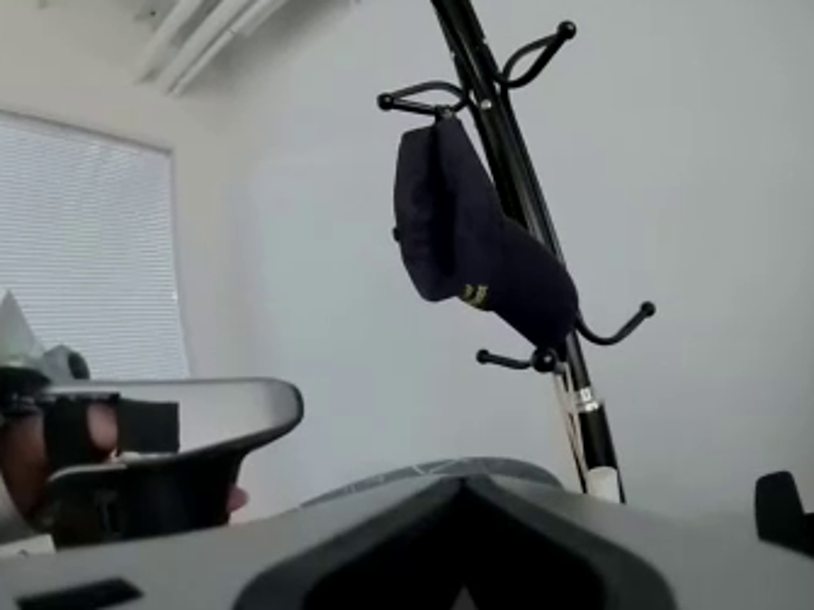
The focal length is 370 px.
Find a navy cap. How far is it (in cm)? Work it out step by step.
Location: (472, 244)
Opposite edges: (416, 290), (515, 219)
Apparent size = sqrt((515 - 416)^2 + (290 - 219)^2) = 122 px
Actual size ≈ 12.0 cm
Depth = focal length * actual size / apparent size = 370 * 12.0 / 122 = 36.4 cm
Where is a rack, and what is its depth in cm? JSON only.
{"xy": [477, 49], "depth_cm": 41.7}
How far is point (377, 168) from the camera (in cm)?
130.7
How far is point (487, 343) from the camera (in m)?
1.114
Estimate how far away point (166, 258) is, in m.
1.456
